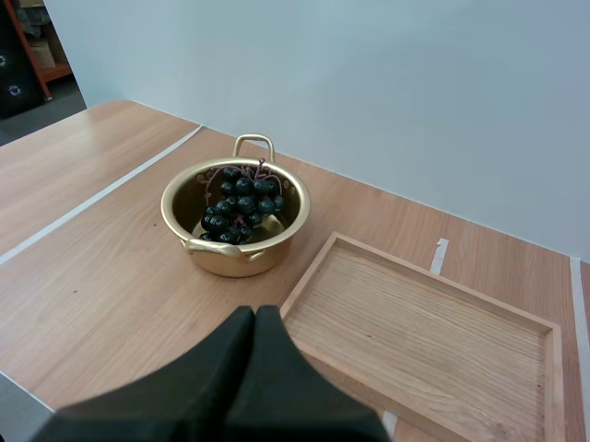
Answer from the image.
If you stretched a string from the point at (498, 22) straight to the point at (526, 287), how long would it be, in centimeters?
30.2 cm.
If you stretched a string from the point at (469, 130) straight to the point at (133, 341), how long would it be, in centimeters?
44.8 cm.
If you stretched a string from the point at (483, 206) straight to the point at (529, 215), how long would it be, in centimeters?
5.6 cm.
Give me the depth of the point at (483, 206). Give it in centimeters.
49.2 cm.
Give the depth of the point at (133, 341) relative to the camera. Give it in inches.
13.6 in.
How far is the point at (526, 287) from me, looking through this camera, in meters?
0.431 m.
